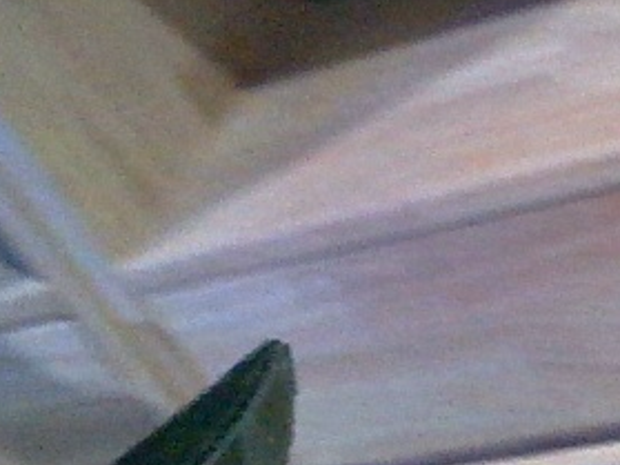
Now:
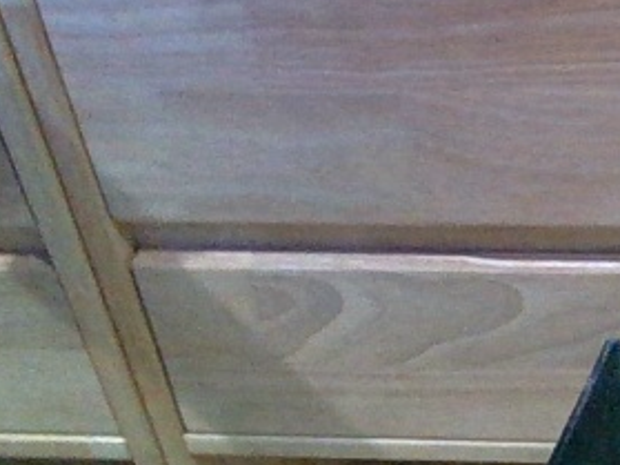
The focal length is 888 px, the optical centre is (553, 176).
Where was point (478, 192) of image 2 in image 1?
[614, 392]
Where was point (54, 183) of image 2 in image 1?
hidden
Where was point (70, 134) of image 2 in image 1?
hidden
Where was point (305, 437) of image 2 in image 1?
out of view
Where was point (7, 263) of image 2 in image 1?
out of view
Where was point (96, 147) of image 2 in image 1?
hidden
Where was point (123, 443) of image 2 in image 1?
out of view
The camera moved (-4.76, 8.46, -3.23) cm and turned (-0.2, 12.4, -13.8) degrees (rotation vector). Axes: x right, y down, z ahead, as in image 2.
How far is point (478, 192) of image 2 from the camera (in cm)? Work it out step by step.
Match in image 1: (614, 392)
Lens distortion: small
Corrected for the turn = (614, 392) rotated by (0.2, -12.4, 13.8) degrees = (369, 377)
Parallax in y = 377 − 192 = 185 px
Pixels from centre = 377 − 176 = 201 px
Depth = (focal length × move down − pixels from centre × move ahead) / parallax = (888 × 8.46 − 201 × (-3.23)) / 185 = (7512.48 − (-649.23)) / 185 = 8161.71 / 185 = 44.1 cm
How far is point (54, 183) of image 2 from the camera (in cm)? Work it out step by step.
Match in image 1: hidden, so can't triangulate
Depth ≈ 44.2 cm
